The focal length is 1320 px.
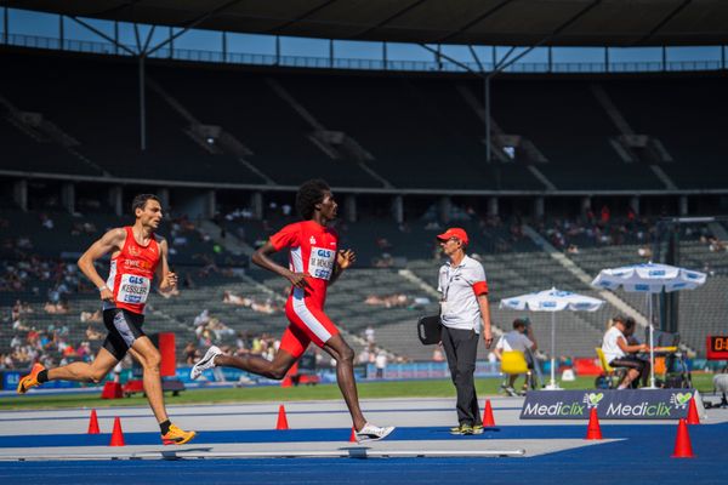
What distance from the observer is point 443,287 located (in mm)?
13977

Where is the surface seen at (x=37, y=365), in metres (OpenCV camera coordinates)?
(-3.16, 1.19, 12.77)

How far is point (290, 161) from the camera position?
62.4 meters

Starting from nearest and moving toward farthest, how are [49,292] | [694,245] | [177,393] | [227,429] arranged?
1. [227,429]
2. [177,393]
3. [49,292]
4. [694,245]

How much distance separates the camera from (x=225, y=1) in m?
52.2

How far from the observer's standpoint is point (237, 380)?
44062 mm

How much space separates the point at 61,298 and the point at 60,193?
10.6m

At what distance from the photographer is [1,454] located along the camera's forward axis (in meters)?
12.1

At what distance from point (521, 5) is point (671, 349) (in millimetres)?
32457

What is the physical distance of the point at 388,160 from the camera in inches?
2539

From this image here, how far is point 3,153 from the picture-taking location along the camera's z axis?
5381cm

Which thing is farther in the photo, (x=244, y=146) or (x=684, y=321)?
(x=244, y=146)

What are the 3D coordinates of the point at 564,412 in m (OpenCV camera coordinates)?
(2.49, 2.11, 16.36)

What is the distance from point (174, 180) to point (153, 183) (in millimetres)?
1024

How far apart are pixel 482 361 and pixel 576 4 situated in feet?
52.8

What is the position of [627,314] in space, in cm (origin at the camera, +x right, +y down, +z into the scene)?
(1064, 291, 5322)

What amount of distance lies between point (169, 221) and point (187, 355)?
1632 cm

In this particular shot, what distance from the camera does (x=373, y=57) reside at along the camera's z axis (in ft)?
222

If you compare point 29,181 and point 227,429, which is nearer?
point 227,429

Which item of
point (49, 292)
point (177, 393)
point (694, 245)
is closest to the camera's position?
point (177, 393)

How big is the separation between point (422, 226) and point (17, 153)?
65.2ft

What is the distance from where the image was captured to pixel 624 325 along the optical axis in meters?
23.5

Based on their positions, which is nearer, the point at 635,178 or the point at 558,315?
the point at 558,315
